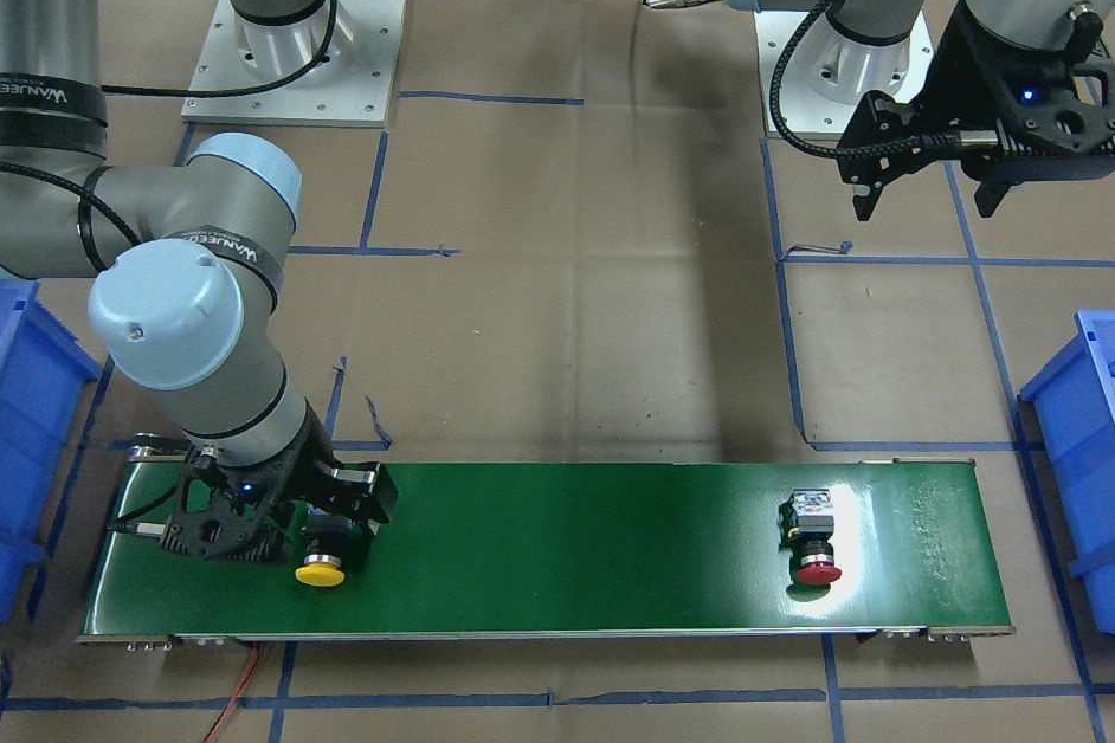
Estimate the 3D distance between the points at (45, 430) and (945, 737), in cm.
88.8
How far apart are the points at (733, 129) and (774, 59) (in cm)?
13.2
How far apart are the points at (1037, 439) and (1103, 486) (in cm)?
10.7
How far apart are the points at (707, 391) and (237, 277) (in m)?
0.517
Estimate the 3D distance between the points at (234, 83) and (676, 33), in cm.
58.5
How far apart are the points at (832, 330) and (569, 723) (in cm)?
49.3
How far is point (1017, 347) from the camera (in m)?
0.942
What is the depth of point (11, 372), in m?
0.745
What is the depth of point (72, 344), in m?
0.789
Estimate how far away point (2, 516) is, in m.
0.729
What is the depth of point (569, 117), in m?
1.081
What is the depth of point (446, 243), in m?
0.975
